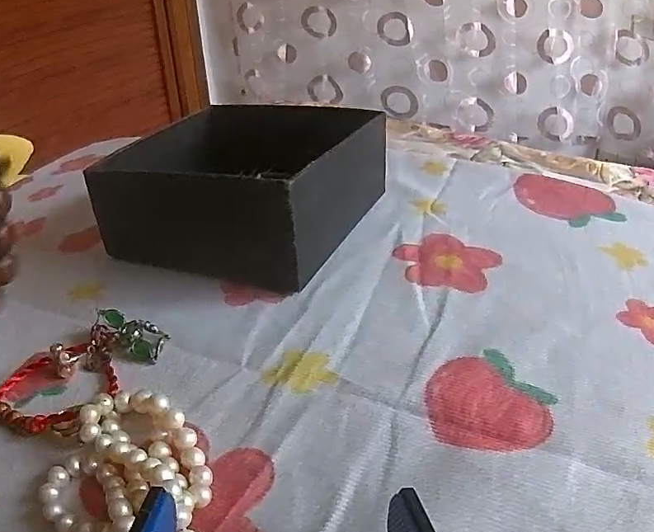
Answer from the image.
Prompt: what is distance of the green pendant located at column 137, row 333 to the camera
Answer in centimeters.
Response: 20.6 cm.

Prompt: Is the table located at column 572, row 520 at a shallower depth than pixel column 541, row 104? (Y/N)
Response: Y.

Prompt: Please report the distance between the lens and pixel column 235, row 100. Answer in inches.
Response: 92.7 in.

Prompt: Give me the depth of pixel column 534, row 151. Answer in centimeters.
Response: 127.8 cm.

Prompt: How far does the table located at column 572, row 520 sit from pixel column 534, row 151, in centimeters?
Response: 130.9 cm.

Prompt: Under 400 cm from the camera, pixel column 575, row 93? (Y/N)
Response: Y.

